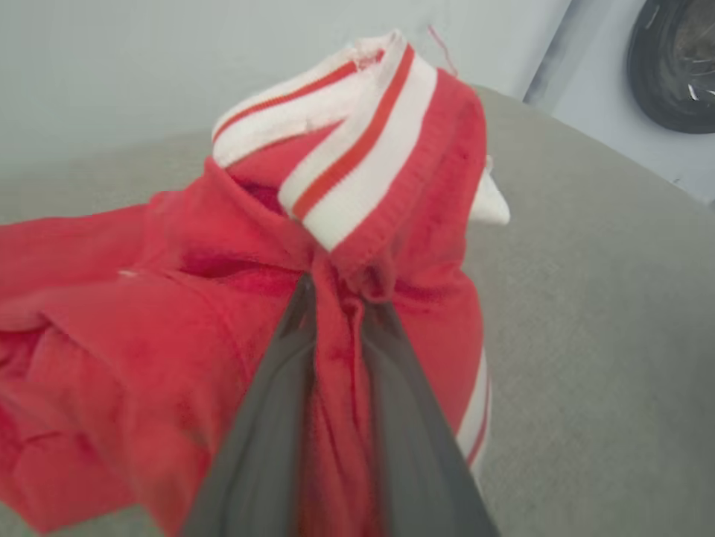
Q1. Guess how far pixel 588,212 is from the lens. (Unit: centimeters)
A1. 32.9 centimeters.

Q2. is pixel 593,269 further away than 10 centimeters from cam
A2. Yes.

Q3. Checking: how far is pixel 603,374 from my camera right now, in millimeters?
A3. 210 millimeters.

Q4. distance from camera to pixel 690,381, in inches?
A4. 8.8 inches.

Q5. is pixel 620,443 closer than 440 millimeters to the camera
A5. Yes.

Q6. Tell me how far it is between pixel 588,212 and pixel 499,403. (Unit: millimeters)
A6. 234 millimeters.

